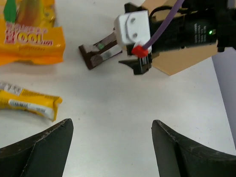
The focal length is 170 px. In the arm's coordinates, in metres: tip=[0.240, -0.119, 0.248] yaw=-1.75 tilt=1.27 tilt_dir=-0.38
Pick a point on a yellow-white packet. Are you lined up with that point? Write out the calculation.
Yellow-white packet: at (23, 102)
Spot straight below the gripper: (52, 144)
Offset right in the picture ~ -0.067 m
Offset up in the picture ~ 0.065 m
Picture right, in the arm's axes = (cos(yaw), sin(yaw)) = (cos(-1.75), sin(-1.75)) = (-0.178, -0.984)
Picture up, in the arm's axes = (-sin(yaw), cos(yaw)) = (0.984, -0.178)
Move = offset right * picture right + offset up * picture up = -0.067 * (-0.178, -0.984) + 0.065 * (0.984, -0.178) = (0.076, 0.054) m
New position = tip + move = (0.240, -0.119) + (0.076, 0.054) = (0.316, -0.065) m
Distance to move = sqrt(0.076**2 + 0.054**2) = 0.093 m
Lined up (within 0.02 m)? 0.093 >= 0.02, so no
